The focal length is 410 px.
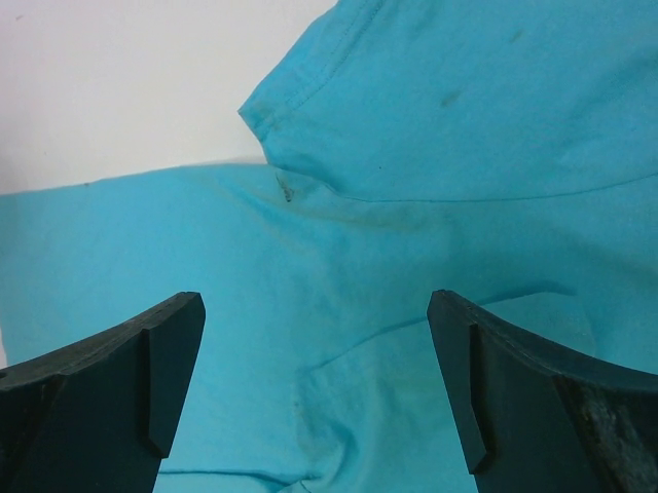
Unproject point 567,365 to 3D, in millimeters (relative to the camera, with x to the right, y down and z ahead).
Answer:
(46, 23, 78)

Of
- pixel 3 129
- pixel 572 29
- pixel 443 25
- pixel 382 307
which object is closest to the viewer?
pixel 572 29

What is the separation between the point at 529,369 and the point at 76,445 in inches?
3.45

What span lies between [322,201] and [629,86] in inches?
5.74

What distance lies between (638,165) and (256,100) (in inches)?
7.64

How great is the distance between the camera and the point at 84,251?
333 mm

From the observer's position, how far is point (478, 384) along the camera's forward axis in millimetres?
104

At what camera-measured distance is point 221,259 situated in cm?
26.5

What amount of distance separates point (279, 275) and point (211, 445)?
144 millimetres

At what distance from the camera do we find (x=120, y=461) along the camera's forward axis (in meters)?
0.091

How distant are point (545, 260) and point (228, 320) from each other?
191mm

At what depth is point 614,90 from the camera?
0.160m

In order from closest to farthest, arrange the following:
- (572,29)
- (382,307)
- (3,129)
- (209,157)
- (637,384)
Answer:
(637,384), (572,29), (382,307), (209,157), (3,129)

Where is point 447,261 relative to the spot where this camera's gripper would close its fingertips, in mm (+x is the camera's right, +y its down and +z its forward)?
(63, -13, 50)

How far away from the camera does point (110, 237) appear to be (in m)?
0.316

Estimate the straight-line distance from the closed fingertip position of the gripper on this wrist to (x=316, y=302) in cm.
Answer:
8.7

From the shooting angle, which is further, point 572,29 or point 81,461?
point 572,29

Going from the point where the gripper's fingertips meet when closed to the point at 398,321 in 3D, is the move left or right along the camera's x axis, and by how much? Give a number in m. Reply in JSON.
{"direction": "right", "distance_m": 0.041}

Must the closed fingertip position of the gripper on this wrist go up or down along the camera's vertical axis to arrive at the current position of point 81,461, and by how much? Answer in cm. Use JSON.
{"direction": "down", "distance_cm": 2.2}

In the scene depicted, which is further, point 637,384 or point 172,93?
point 172,93

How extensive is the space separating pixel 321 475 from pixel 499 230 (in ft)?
0.592

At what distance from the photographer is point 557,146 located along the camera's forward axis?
0.172m

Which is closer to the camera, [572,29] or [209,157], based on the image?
[572,29]

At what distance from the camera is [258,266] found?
25.2 cm

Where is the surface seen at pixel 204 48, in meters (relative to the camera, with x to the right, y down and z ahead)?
(-0.081, -0.127, 0.253)

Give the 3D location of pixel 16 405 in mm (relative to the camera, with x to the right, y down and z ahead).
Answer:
(-49, 24, 62)

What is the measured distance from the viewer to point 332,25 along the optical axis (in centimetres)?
21.2
